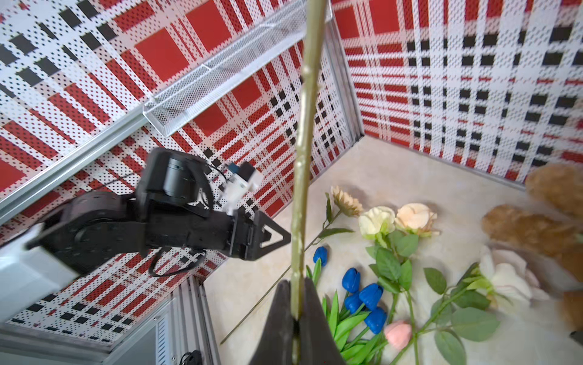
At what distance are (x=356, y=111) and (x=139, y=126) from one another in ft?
2.113

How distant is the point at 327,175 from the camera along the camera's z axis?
700 mm

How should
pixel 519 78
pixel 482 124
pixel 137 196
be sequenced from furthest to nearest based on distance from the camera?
pixel 482 124, pixel 519 78, pixel 137 196

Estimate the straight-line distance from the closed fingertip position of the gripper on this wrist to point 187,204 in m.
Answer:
0.251

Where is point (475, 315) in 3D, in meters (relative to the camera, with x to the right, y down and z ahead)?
(0.285, 0.199, 0.319)

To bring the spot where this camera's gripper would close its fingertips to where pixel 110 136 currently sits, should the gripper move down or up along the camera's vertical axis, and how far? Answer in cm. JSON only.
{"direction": "up", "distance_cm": 12.9}

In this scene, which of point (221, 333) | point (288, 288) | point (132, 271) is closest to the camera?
point (288, 288)

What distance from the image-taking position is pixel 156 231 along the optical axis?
26.4 cm

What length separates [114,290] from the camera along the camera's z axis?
556 mm

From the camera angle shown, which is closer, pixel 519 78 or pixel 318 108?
pixel 519 78

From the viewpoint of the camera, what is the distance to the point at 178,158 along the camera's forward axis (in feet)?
0.860

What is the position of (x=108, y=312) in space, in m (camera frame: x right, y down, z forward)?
(-0.520, 0.348, 0.571)

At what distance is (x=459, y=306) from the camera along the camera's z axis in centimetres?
34.2

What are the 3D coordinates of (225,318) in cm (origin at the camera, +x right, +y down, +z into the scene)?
(-17.1, 32.8, 51.4)

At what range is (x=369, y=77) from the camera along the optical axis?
23.77 inches

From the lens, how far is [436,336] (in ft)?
1.102

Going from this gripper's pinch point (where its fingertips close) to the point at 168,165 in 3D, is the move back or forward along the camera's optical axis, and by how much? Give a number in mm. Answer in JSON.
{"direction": "forward", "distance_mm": 163}

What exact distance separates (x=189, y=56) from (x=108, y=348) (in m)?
0.795

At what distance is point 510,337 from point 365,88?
60.4 centimetres

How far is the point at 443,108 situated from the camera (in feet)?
1.623

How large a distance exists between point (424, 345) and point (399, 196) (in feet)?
0.973

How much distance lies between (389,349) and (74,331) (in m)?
0.781

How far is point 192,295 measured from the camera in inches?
23.72

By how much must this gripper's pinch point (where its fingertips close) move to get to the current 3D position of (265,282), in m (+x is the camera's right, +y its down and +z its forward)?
(-0.074, 0.201, 0.439)

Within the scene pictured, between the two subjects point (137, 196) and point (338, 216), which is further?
point (338, 216)

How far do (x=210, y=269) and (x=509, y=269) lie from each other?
74.0 cm
